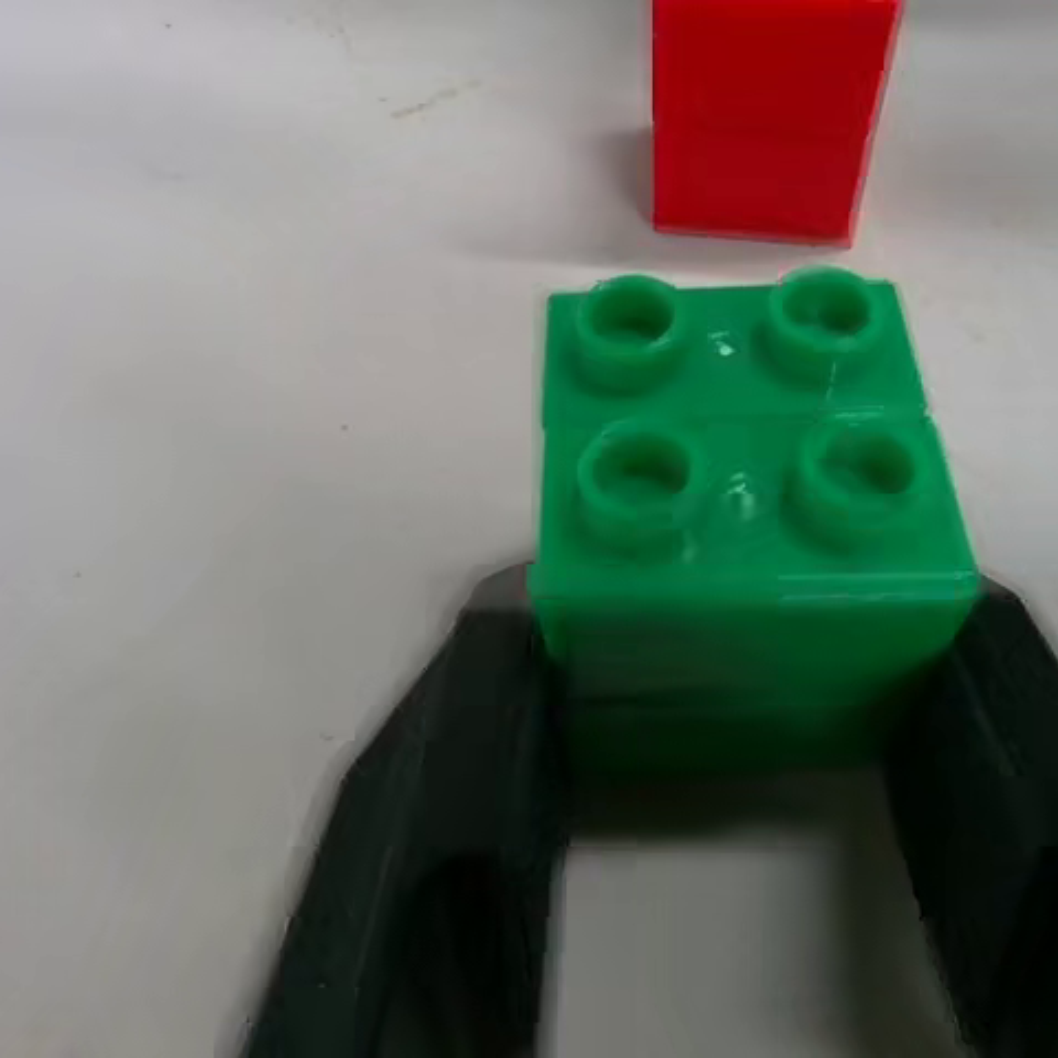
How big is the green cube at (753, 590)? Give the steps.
True span ~ 4.8 cm
Edge pixels: (743, 287), (760, 765)
Apparent span = sqrt((760 - 743)**2 + (765 - 287)**2) = 478 px
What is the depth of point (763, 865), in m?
0.085
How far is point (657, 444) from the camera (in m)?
0.072
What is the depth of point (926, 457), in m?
0.071
